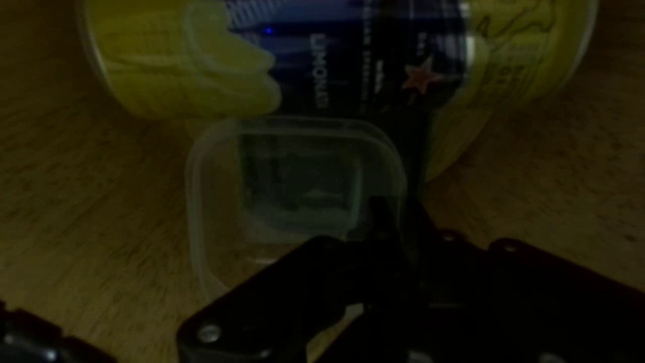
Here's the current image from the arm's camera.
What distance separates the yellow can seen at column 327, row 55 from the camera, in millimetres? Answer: 105 millimetres
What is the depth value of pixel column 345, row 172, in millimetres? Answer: 177 millimetres
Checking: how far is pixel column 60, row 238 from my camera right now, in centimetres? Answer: 13.7 centimetres
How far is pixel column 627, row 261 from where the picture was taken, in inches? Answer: 5.1 inches
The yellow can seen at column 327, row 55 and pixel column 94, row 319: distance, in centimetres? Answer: 13.1 centimetres
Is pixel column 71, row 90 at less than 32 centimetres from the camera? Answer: yes
